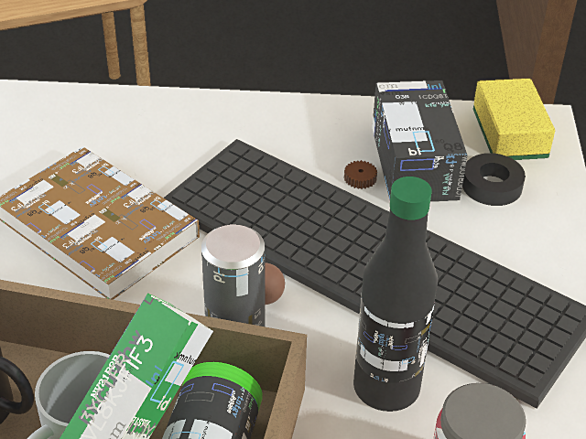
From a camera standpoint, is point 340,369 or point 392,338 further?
point 340,369

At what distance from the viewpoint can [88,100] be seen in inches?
49.12

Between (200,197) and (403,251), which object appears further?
(200,197)

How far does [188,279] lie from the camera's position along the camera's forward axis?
1.037m

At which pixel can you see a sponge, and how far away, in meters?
[514, 119], 1.169 meters

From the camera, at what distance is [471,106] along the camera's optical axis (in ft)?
4.109

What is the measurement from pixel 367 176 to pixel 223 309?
0.300m

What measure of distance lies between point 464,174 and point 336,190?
139 millimetres

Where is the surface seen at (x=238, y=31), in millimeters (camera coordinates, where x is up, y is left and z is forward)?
(506, 147, 2857)

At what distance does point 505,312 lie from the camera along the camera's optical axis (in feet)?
3.248

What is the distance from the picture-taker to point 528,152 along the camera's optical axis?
3.851 feet

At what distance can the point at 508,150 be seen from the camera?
1.168m

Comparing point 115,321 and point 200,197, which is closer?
point 115,321

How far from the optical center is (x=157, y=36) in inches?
111.54

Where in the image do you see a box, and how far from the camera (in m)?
(419, 136), 1.106 m

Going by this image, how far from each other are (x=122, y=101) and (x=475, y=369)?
54.5 centimetres

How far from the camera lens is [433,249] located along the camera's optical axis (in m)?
1.050

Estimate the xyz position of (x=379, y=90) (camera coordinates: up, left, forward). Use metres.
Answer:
(0.142, -0.095, 1.165)

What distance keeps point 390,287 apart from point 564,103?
1.944 meters
